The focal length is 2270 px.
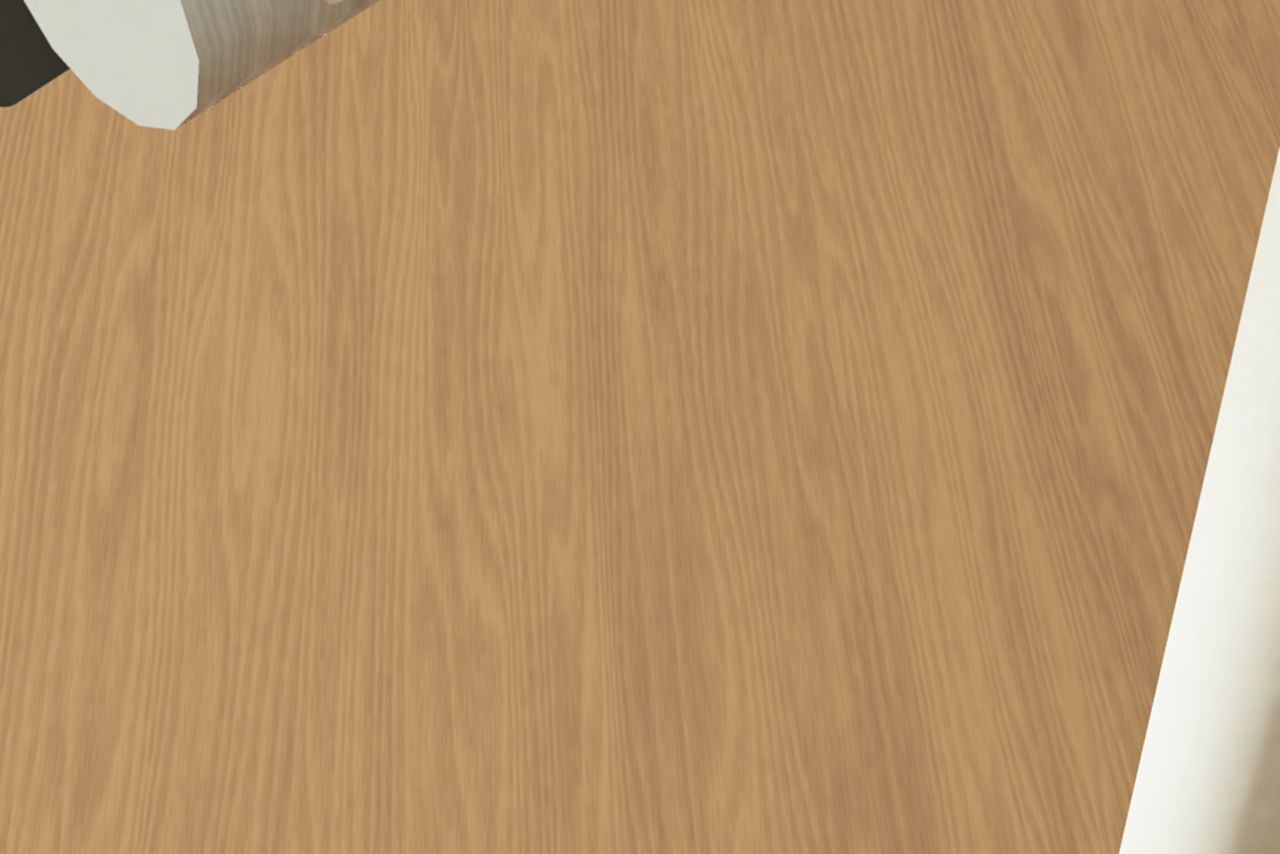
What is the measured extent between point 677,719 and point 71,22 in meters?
0.467

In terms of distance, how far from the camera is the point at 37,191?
1.009 metres

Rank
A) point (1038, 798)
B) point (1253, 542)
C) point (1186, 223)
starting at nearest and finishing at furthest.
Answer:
1. point (1253, 542)
2. point (1038, 798)
3. point (1186, 223)

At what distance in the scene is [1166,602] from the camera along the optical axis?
2.836ft

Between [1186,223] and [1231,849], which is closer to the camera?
[1231,849]

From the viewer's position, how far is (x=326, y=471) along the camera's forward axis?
90.1cm

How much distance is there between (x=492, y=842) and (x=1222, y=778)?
326mm

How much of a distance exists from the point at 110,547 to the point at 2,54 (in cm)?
36.7

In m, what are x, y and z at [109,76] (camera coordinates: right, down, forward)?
(-0.096, -0.063, 0.411)

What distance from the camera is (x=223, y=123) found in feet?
3.422

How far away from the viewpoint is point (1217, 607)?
49.3 centimetres

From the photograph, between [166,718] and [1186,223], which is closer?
[166,718]

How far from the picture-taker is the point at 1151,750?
0.547m

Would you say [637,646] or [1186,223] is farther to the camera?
[1186,223]

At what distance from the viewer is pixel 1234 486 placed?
0.470m

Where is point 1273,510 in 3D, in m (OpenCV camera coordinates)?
(0.130, 0.017, 0.464)

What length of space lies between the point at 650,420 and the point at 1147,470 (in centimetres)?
20.1

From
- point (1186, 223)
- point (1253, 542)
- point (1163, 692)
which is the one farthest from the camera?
point (1186, 223)

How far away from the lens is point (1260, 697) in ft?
1.651

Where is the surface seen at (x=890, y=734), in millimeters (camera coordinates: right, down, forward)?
(91, 111, 821)

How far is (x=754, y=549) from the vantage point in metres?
0.878

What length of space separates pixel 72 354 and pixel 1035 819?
1.429 ft

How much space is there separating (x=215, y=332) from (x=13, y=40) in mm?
421
